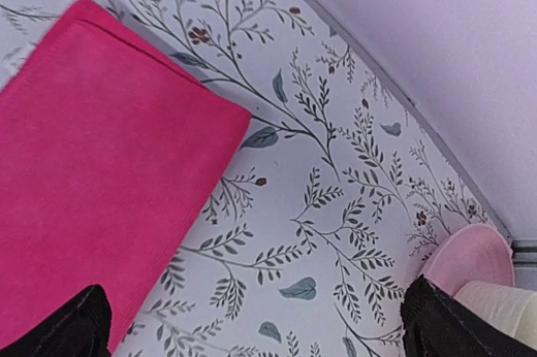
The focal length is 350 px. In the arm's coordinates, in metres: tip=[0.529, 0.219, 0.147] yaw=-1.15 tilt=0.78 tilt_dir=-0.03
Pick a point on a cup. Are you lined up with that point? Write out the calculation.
Cup: at (505, 311)
Going straight down, the gripper lands at: (176, 256)
Gap right in the image: about 0.268 m
Gap up in the image: about -0.083 m
Image right, in the arm's axes = (cos(yaw), sin(yaw)) = (cos(-1.15), sin(-1.15)) = (0.408, -0.913)
Image up, in the arm's axes = (-sin(yaw), cos(yaw)) = (0.913, 0.408)
Move = gap right * image right + gap up * image up = 0.268 * (0.408, -0.913) + (-0.083) * (0.913, 0.408) = (0.034, -0.279) m
Target = tip + move = (0.529, 0.219) + (0.034, -0.279) = (0.563, -0.060) m
Distance to move = sqrt(0.034^2 + (-0.279)^2) = 0.281 m
Lined up (within 0.02 m)? 0.281 >= 0.02, so no
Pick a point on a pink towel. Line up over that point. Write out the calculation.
Pink towel: at (65, 190)
Going straight down, the gripper lands at: (176, 256)
Gap right in the image: about -0.071 m
Gap up in the image: about 0.039 m
Image right, in the arm's axes = (cos(yaw), sin(yaw)) = (cos(-1.15), sin(-1.15)) = (0.408, -0.913)
Image up, in the arm's axes = (-sin(yaw), cos(yaw)) = (0.913, 0.408)
Move = gap right * image right + gap up * image up = -0.071 * (0.408, -0.913) + 0.039 * (0.913, 0.408) = (0.007, 0.081) m
Target = tip + move = (0.529, 0.219) + (0.007, 0.081) = (0.536, 0.300) m
Distance to move = sqrt(0.007^2 + 0.081^2) = 0.081 m
Already lined up (within 0.02 m)? 0.081 >= 0.02, so no
